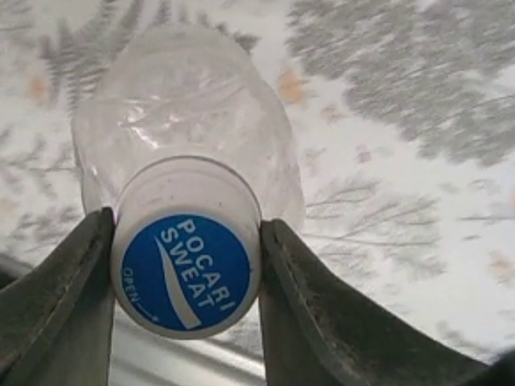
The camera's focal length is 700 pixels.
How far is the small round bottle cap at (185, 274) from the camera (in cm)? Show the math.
Real span ≈ 3.6 cm
Endpoints: (185, 158), (185, 339)
Span in the image = 339 − 158 = 181 px
Depth = focal length × real span / span in the image = 700 × 3.6 / 181 = 13.9 cm
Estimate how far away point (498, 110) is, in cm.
32.7
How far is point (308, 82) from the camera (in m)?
0.373
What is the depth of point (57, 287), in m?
0.100
